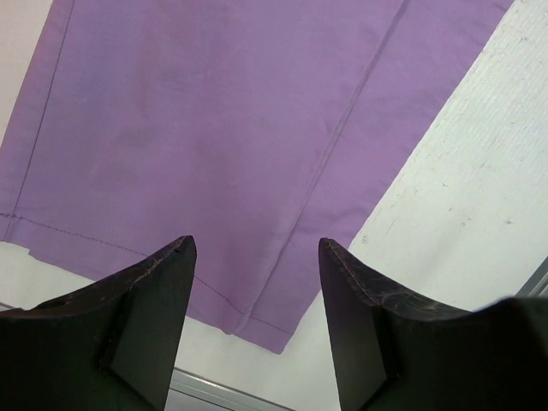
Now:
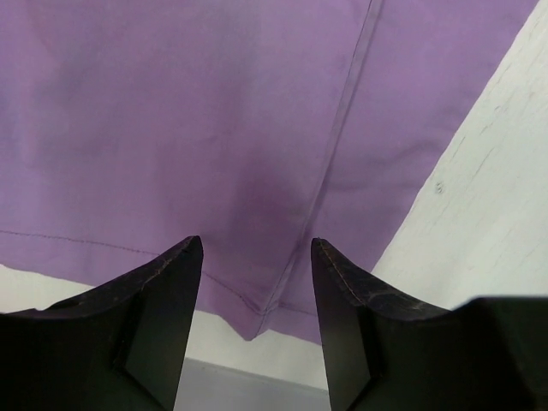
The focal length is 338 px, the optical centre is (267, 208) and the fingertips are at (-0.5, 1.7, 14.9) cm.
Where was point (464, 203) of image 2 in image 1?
[379, 252]
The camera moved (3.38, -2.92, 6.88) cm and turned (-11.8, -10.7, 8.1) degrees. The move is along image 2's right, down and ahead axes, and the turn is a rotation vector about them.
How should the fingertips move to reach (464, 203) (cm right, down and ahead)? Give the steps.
Same point in image 1: (379, 252)
Lens distortion: small
With the camera's turn undone = (379, 252) rotated by (11.8, 10.7, -8.1) degrees = (455, 161)
Parallax in y = 161 − 203 = -42 px
Pixels from centre = 161 − 208 = -47 px
Depth = (focal length × move down − pixels from centre × move ahead) ÷ parallax = (338 × (-2.92) − (-47) × 6.88) ÷ (-42) = (-986.96 − (-323.36)) ÷ (-42) = -663.6 ÷ (-42) = 15.8 cm
Right of the camera = (x − centre x) × depth ÷ focal length = (464 − 267) × 15.8 ÷ 338 = 9.2 cm
Down from the camera = (y − centre y) × depth ÷ focal length = (203 − 208) × 15.8 ÷ 338 = -0.2 cm
From the fingertips = (right, down, depth) − fingertips = (9.2, -0.2, 15.8) − (-0.5, 1.7, 14.9) = (9.7, -1.9, 0.9) cm
Between the fingers? no
